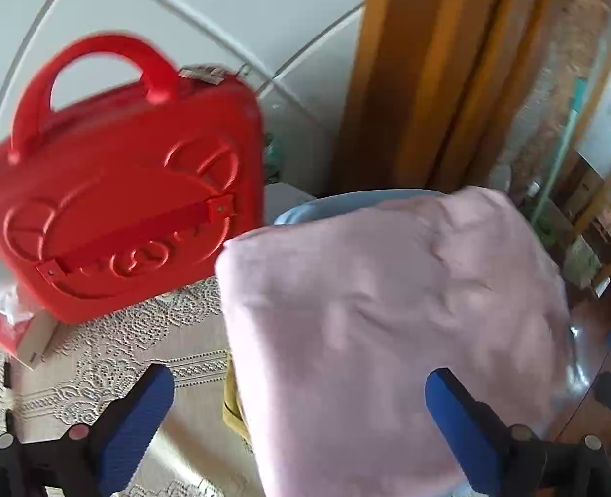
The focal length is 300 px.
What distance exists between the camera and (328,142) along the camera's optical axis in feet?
2.158

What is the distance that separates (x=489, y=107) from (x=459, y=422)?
690 millimetres

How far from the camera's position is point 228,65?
0.447 m

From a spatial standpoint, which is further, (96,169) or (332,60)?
(332,60)

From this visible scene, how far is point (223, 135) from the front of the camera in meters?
0.249

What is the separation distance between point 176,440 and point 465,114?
2.409 ft

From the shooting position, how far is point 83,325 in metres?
0.325

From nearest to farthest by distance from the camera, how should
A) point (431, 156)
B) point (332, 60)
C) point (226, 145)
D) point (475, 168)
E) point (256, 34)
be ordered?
point (226, 145) < point (256, 34) < point (332, 60) < point (431, 156) < point (475, 168)

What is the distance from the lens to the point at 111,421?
6.1 centimetres

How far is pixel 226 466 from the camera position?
0.823 feet

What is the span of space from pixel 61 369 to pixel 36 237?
20.5cm

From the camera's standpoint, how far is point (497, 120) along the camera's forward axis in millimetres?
574

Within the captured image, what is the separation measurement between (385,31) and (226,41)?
0.833ft

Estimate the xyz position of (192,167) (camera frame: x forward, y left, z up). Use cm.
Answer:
(24.9, 9.9, 7.3)

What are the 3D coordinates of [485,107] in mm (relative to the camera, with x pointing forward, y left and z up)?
(521, -386, 312)

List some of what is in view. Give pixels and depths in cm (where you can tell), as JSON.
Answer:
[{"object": "red hard case", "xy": [125, 209], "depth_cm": 23.5}, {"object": "folded pink garment", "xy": [391, 342]}]

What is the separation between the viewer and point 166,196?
25.2 cm

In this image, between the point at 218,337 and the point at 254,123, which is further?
the point at 218,337
